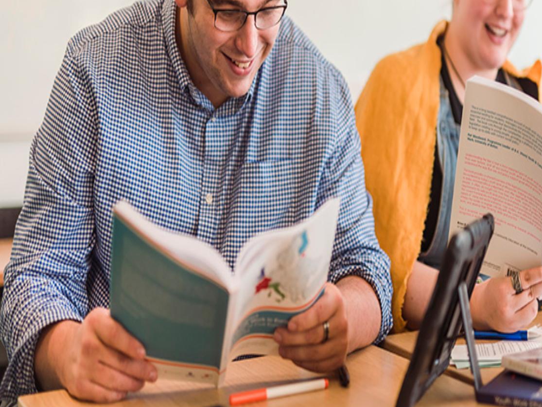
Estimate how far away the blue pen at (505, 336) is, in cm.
146.5
